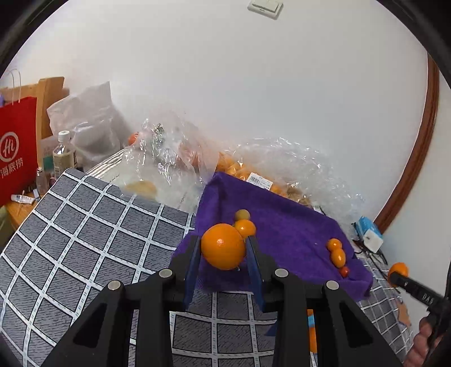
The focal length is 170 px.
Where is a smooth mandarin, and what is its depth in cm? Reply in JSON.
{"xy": [223, 246], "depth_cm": 10.5}
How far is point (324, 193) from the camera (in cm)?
43.4
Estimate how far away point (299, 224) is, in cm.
35.5
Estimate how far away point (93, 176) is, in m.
0.231
